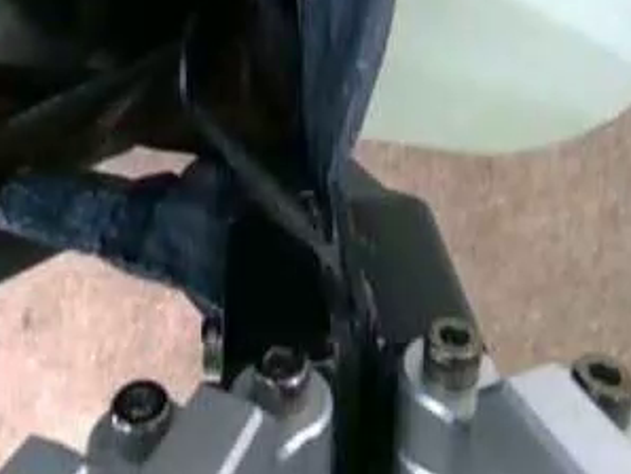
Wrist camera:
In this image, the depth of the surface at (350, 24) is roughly 11.3 cm.
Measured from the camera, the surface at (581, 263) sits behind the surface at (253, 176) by 36.6 cm.
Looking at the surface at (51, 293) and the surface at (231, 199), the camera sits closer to the surface at (231, 199).
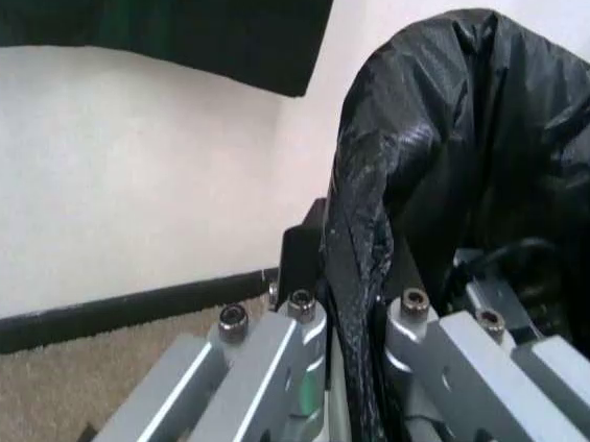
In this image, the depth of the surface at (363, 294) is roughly 9.6 cm.
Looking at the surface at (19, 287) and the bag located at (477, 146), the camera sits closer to the bag located at (477, 146).
